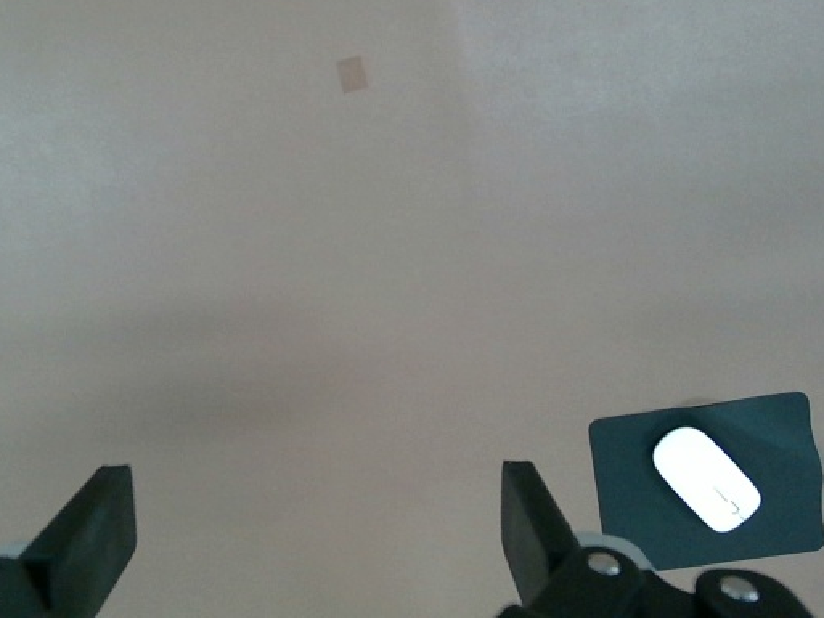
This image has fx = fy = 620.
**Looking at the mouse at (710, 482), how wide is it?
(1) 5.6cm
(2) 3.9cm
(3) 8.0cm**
(1)

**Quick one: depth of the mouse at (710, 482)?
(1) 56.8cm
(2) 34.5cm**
(1)

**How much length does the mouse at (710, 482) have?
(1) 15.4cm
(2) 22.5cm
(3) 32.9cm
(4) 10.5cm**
(4)

